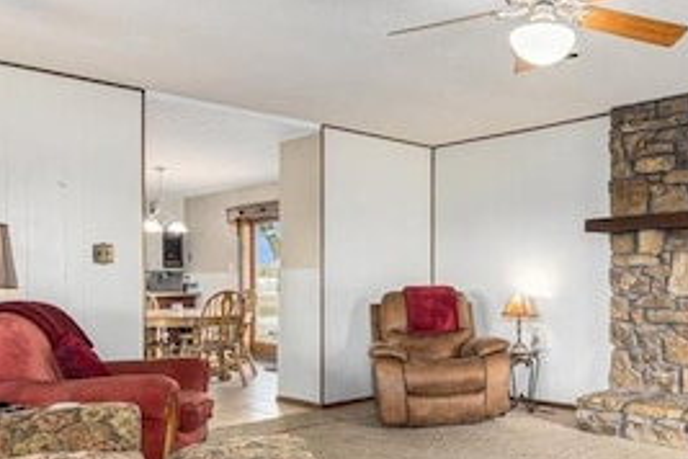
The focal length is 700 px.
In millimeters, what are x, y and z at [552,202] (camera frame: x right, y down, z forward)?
(1819, -236, 5797)

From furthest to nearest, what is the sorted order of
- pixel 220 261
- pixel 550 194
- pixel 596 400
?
pixel 220 261 > pixel 550 194 > pixel 596 400

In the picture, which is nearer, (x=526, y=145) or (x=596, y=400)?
(x=596, y=400)

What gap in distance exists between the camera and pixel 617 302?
16.8 feet

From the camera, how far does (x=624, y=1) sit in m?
3.18

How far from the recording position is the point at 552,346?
5691mm

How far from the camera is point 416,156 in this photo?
22.8ft

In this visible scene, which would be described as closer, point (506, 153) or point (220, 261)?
point (506, 153)

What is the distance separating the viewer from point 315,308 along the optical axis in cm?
628

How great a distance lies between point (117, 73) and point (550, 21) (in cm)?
319

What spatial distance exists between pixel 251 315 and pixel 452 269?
3.70m

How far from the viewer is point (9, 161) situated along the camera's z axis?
16.1 ft

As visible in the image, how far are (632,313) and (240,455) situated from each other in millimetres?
3500

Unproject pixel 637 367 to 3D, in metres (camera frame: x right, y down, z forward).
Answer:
(2.24, 1.05, 4.91)

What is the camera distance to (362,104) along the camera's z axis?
218 inches

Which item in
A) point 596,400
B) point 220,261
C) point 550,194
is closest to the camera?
point 596,400

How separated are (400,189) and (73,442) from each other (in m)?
4.49

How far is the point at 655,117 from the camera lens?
194 inches

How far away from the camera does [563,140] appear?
574 cm

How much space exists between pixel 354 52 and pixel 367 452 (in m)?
2.45

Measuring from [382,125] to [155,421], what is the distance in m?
3.65

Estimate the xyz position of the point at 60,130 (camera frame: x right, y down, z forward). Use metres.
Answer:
(-1.71, -0.61, 5.08)

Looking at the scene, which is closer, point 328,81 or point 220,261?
point 328,81
